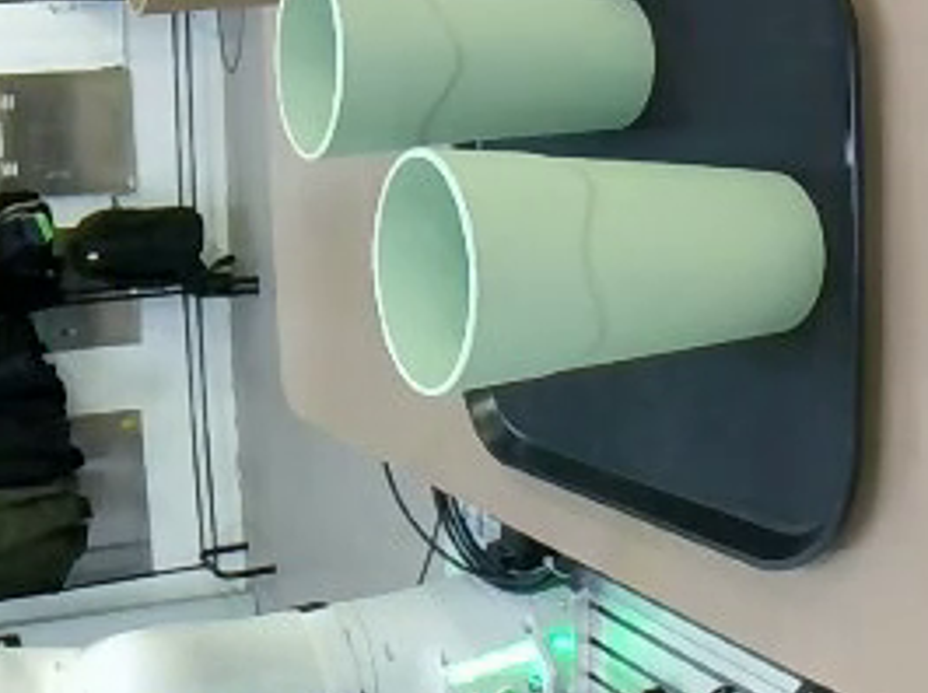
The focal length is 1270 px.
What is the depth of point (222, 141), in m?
4.142
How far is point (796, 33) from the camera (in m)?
0.471
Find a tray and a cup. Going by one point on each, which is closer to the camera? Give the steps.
Tray: pixel (723, 442), depth ≈ 55.4 cm
Cup: pixel (397, 57), depth ≈ 49.9 cm
Compare the depths: 49.9 < 55.4
Closer: cup
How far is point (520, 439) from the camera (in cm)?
73.1
